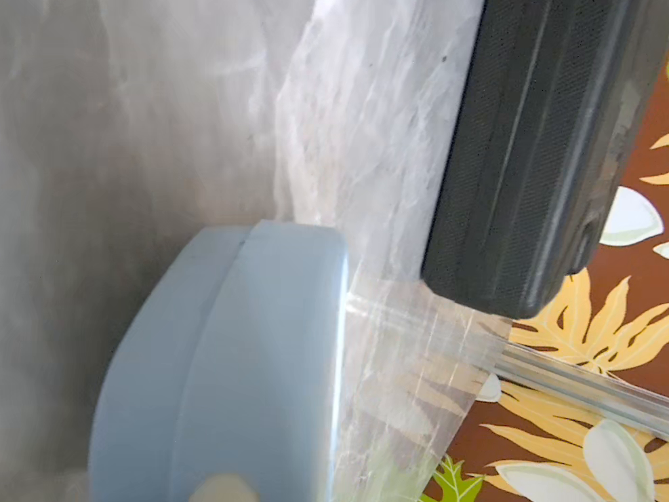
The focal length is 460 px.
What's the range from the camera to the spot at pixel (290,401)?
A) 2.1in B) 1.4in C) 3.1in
C)

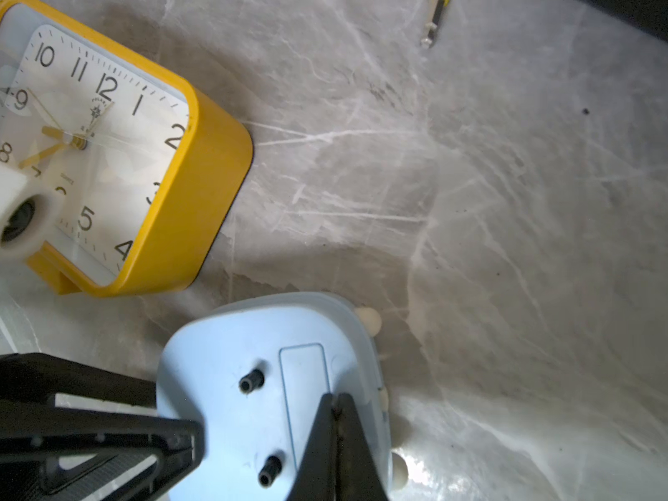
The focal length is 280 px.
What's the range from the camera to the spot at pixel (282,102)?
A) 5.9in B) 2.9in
A)

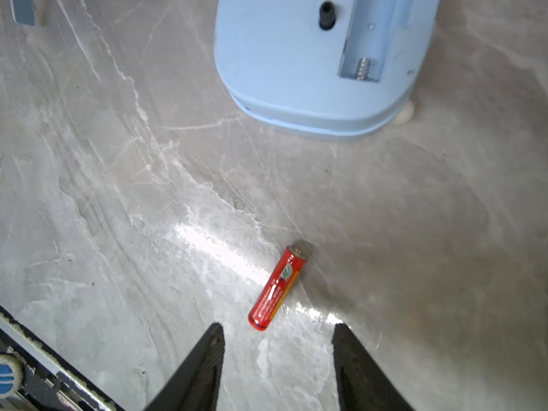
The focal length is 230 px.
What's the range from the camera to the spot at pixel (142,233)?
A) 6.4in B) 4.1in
A)

